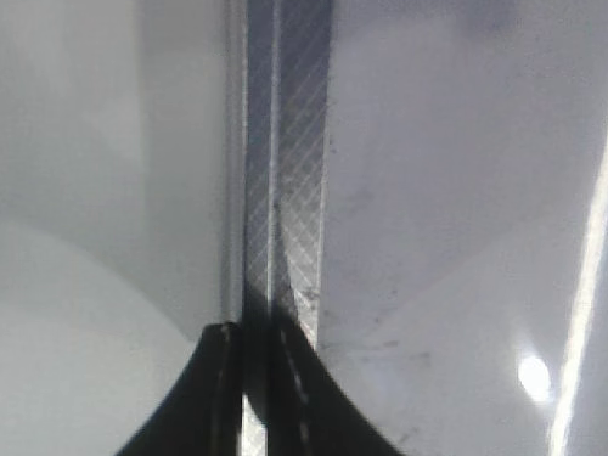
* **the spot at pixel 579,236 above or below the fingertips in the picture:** above
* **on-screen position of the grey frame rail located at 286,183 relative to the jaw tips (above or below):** above
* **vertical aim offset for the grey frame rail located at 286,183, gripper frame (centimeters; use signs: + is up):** +4
